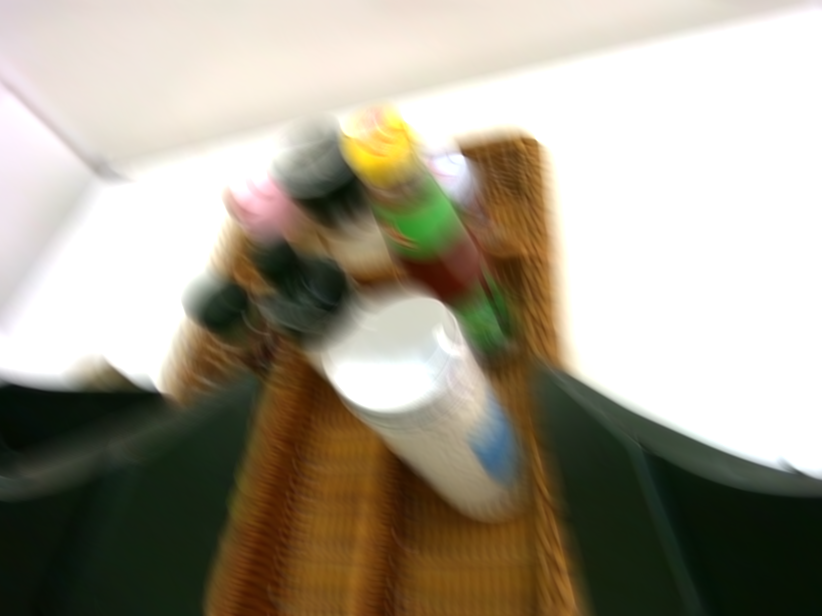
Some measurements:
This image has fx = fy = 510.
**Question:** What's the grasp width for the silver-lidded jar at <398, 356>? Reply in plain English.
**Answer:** 54 mm

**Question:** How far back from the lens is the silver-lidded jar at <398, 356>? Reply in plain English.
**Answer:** Roughly 207 mm.

